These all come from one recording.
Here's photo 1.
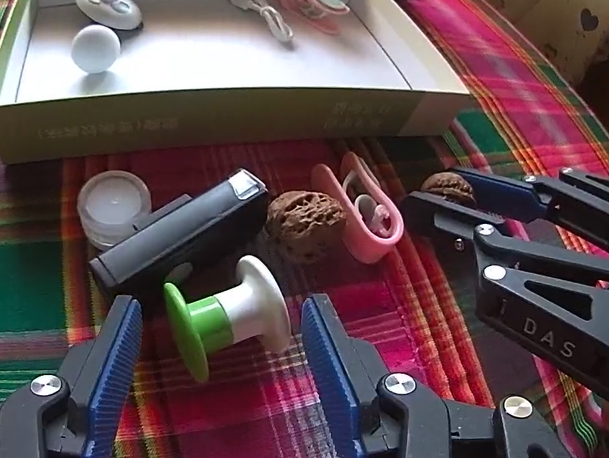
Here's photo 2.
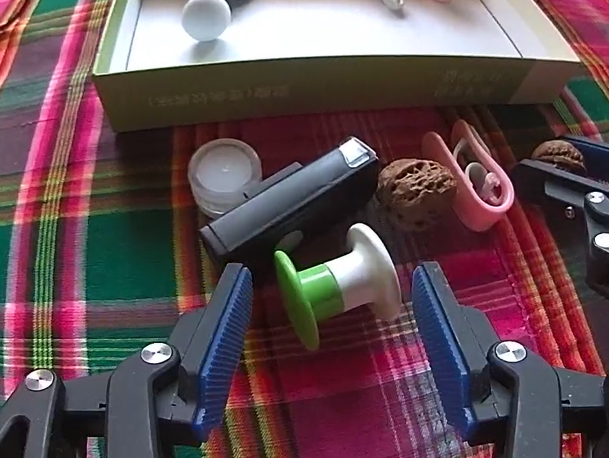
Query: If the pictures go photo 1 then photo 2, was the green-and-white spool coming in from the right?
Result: no
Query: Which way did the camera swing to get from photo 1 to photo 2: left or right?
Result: left
